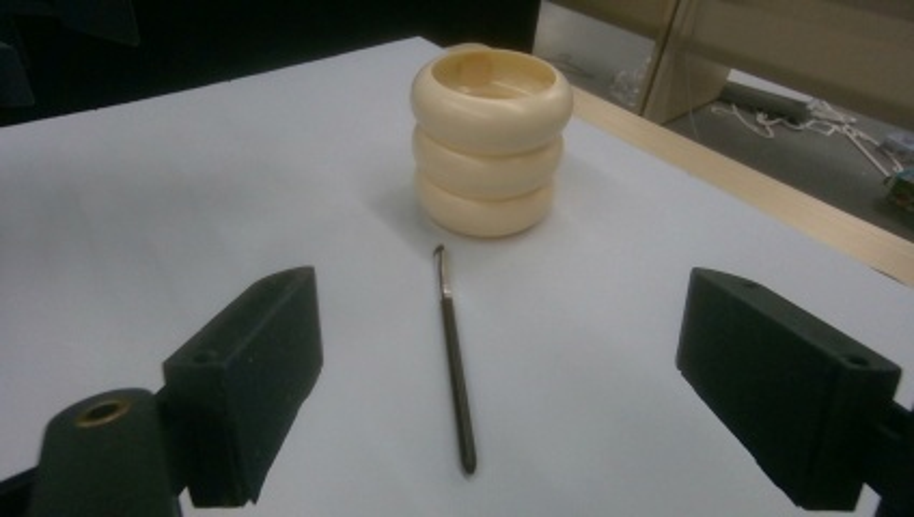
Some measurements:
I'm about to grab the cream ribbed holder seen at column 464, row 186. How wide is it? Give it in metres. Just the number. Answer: 0.096
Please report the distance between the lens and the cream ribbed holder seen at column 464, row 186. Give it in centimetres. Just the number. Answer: 29.7
